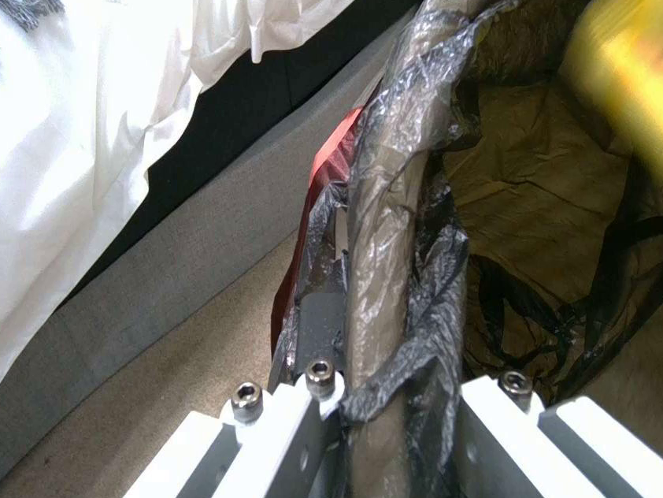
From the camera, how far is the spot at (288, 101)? roughly 74.2cm
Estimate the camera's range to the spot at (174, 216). roughly 63.9cm
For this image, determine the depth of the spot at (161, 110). roughly 41.8cm
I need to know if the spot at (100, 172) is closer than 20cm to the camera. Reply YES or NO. NO
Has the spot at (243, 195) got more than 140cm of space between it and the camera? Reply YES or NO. NO
